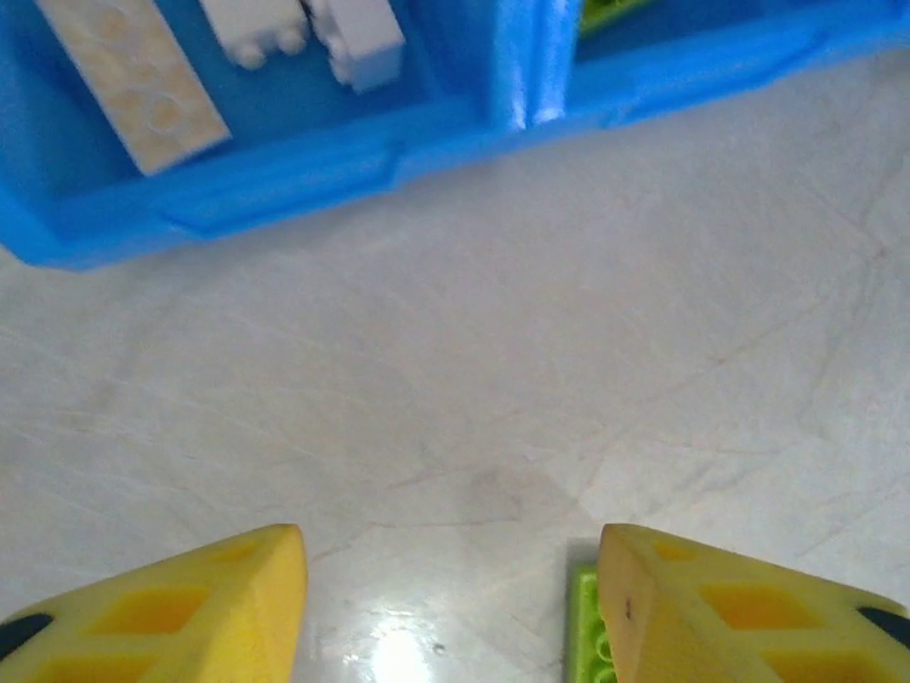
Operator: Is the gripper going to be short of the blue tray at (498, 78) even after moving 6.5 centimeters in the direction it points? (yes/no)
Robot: yes
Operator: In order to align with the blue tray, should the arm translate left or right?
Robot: right
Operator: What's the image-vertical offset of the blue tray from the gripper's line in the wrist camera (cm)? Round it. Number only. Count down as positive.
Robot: -7
